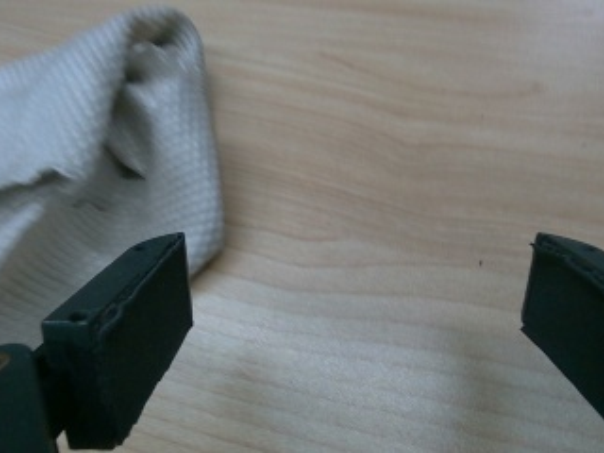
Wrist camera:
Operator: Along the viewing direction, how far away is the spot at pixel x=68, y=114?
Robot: ~14.9 cm.
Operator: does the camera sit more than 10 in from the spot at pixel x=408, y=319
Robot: No.
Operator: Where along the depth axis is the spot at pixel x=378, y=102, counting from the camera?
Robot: ~17.0 cm.
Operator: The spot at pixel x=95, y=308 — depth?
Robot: ~6.5 cm.
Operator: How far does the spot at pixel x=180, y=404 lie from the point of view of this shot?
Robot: ~11.6 cm.
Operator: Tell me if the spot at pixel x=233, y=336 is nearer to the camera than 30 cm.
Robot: Yes.
